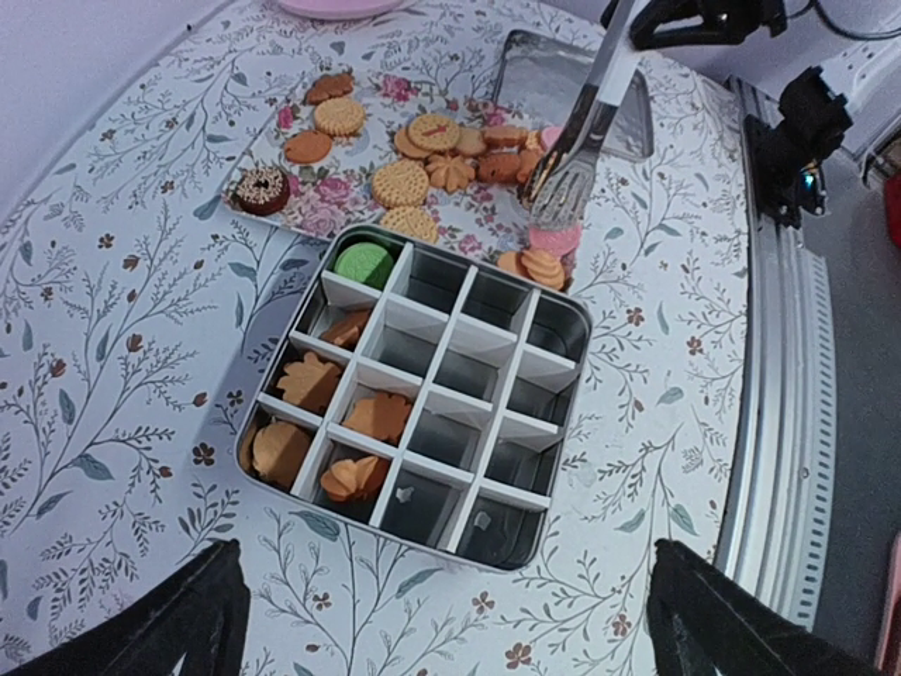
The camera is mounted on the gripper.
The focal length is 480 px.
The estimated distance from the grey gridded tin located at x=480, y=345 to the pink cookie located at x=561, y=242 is 12 cm.
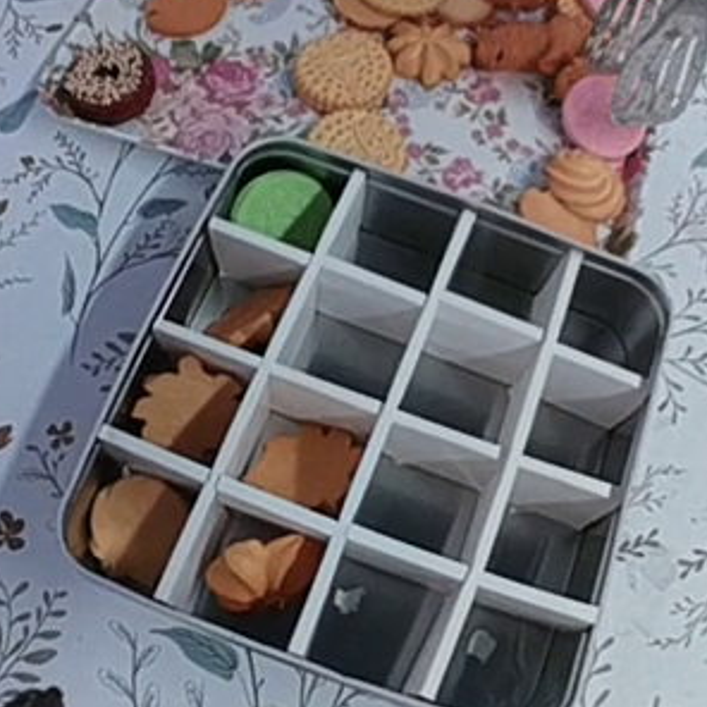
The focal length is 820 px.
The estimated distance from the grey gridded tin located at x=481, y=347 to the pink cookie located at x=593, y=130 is 14 cm.
